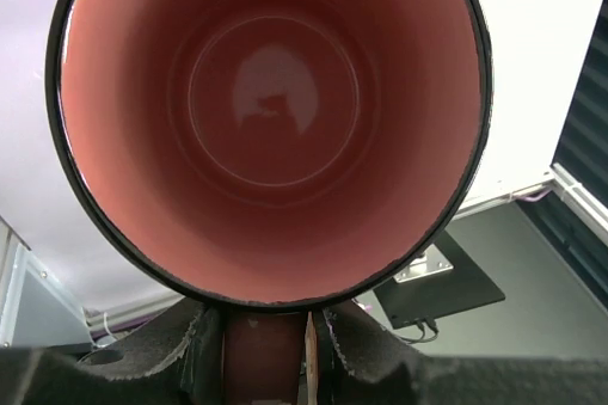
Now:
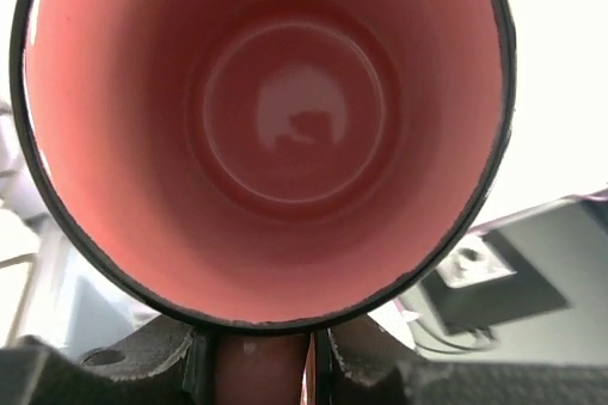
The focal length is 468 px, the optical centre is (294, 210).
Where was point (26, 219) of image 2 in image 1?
out of view
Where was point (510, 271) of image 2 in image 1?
[448, 267]
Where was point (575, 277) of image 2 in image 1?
[510, 272]
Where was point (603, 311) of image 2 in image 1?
[535, 303]
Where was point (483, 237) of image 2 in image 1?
hidden
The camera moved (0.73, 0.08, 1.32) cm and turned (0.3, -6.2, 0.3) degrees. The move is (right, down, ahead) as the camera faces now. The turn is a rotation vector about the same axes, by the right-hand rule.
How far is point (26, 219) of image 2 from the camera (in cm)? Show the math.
In image 1: out of view, so can't triangulate
Depth by eye ≈ 66.3 cm
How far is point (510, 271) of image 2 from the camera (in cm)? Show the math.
In image 1: (448, 267)
Lens distortion: small
Corrected for the turn = (448, 267) rotated by (-0.3, 6.2, -0.3) degrees = (507, 271)
Shift in x = 507 − 510 = -3 px, too small to triangulate
Depth by eye ≈ 89.5 cm
